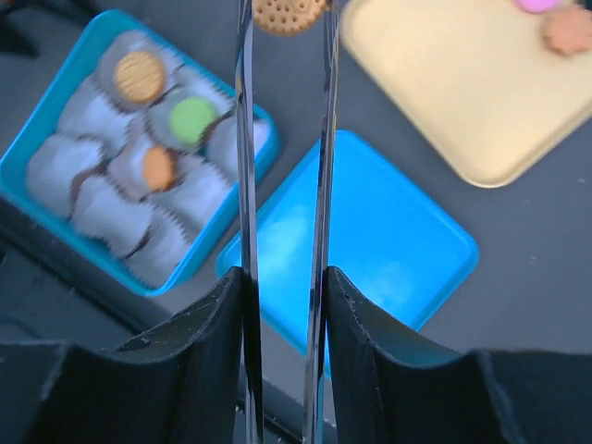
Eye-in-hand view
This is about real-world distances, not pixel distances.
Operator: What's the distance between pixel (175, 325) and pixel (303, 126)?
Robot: 11.4 inches
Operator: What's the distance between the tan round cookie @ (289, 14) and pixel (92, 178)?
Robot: 10.2 inches
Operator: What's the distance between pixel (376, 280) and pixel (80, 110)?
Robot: 12.7 inches
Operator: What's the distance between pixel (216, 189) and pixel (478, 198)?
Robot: 9.6 inches
